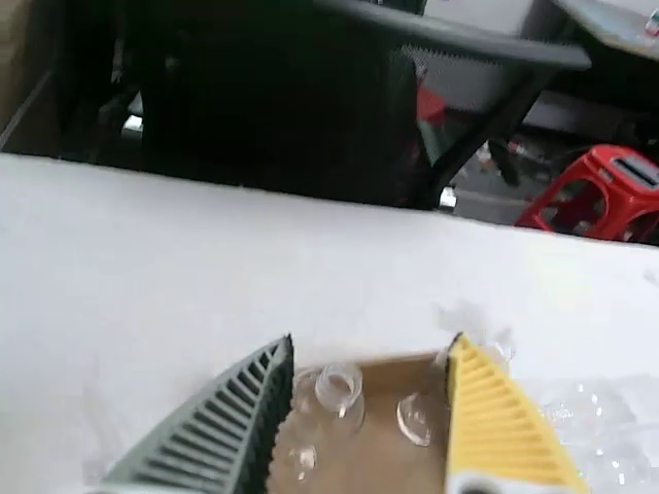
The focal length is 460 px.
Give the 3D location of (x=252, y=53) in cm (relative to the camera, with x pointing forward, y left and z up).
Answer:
(48.3, 7.9, 20.1)

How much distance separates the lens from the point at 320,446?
298mm

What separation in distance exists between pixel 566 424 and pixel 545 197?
1422 millimetres

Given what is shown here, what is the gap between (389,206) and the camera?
0.730m

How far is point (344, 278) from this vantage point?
401 millimetres

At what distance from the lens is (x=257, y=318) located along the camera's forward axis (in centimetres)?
34.9

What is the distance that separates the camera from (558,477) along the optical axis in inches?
3.08

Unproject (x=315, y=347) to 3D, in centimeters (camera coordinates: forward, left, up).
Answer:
(34.4, 1.0, -7.4)

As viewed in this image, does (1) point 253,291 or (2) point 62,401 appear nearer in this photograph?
(2) point 62,401

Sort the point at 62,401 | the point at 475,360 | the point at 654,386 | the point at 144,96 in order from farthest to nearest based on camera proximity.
1. the point at 144,96
2. the point at 654,386
3. the point at 62,401
4. the point at 475,360

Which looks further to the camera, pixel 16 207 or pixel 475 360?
pixel 16 207

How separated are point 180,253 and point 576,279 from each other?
1.288ft

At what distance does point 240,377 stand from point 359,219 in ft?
1.199

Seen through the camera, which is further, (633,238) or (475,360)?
(633,238)

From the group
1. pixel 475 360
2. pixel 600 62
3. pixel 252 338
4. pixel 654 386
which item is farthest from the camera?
pixel 600 62

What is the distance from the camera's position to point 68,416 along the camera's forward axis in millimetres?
268

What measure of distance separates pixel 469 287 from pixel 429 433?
0.156 m

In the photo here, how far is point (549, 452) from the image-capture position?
8.3cm

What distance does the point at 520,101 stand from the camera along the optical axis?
532 mm

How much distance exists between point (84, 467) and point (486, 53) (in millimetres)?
435

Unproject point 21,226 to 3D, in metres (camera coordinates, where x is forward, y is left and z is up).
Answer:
(0.352, 0.233, 0.015)

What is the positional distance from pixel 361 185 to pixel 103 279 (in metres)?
0.418

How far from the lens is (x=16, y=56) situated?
1130 mm
